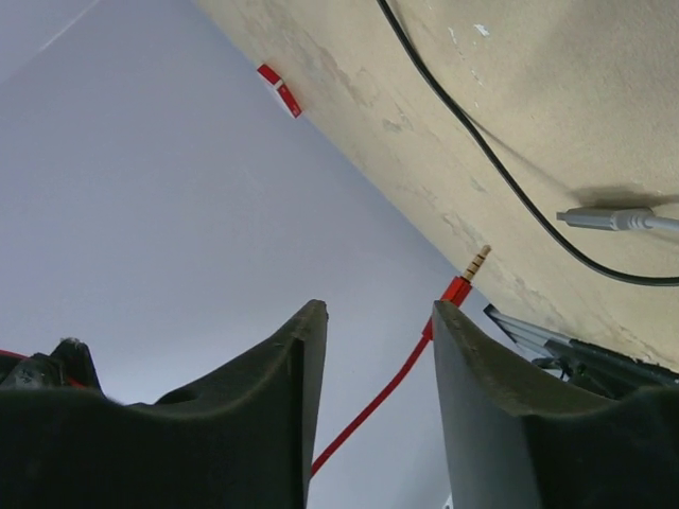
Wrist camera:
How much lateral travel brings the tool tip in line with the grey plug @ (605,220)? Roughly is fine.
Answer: Close to 0.09 m to the right.
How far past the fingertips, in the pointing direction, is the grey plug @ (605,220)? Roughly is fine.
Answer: Approximately 0.05 m.
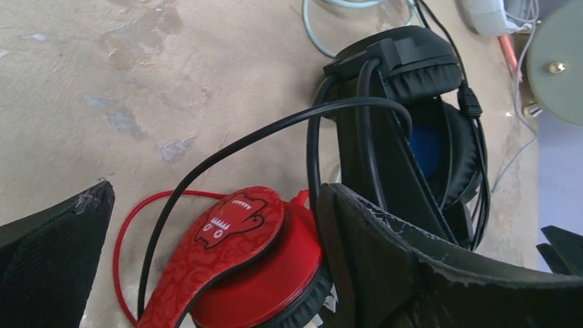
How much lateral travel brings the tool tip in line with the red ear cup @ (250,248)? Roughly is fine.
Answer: Close to 0.01 m to the right.
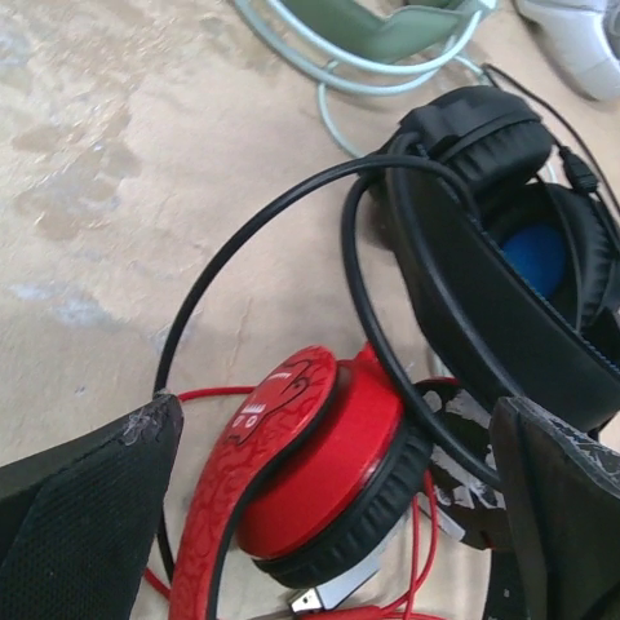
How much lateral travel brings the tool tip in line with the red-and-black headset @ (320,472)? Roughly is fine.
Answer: Close to 0.01 m to the left.
